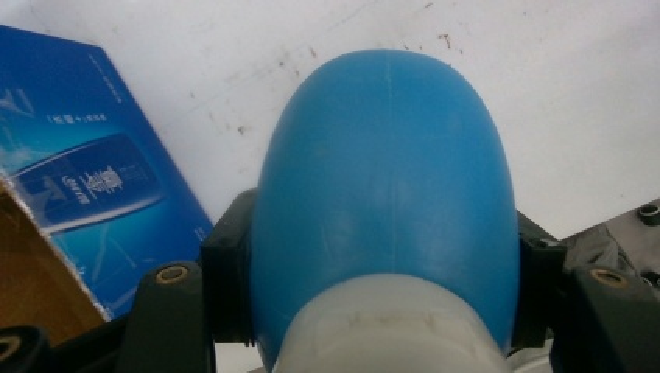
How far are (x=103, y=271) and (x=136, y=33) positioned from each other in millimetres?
230

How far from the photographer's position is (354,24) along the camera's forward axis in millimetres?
311

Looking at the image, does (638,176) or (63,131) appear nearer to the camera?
(63,131)

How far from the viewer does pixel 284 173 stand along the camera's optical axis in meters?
0.077

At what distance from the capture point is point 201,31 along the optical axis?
31.7 centimetres

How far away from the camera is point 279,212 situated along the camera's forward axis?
2.94 inches

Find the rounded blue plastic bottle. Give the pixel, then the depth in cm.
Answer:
(385, 187), 7.0 cm

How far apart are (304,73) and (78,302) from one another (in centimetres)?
28.6

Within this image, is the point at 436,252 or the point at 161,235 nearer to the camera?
the point at 436,252

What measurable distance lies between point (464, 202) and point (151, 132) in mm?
340

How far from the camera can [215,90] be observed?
331 mm

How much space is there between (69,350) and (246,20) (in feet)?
1.029

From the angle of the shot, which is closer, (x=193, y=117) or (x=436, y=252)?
(x=436, y=252)

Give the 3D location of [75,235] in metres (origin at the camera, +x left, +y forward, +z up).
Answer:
(0.158, 0.207, -0.030)

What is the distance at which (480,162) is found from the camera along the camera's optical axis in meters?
0.076

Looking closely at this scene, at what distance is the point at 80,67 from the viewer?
28.0 cm

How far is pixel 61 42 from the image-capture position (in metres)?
0.275

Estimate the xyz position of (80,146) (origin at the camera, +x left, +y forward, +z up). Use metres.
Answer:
(0.181, 0.242, 0.029)
